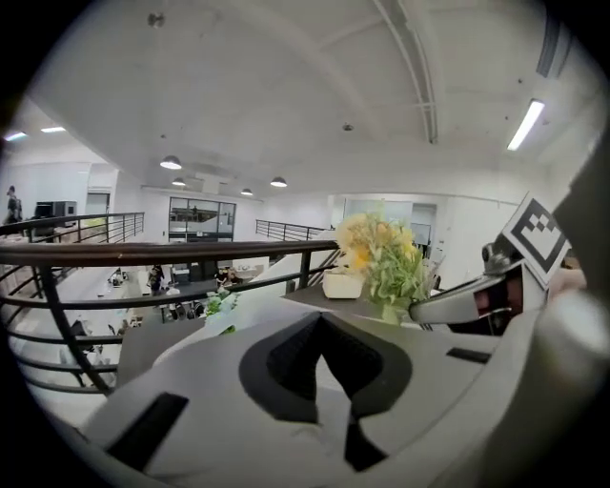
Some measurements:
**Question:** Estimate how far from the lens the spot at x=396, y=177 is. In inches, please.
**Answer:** It's roughly 118.9 in from the lens.

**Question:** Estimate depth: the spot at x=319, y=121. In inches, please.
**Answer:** 104.8 in.

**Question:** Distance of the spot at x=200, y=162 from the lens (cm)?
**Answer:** Around 400.8 cm.

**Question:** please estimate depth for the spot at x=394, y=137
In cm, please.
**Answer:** I'd estimate 278.7 cm.

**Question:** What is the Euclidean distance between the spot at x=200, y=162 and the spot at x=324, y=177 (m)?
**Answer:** It comes to 4.529 m.

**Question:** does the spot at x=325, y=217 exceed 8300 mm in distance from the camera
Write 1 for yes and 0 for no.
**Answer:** 0

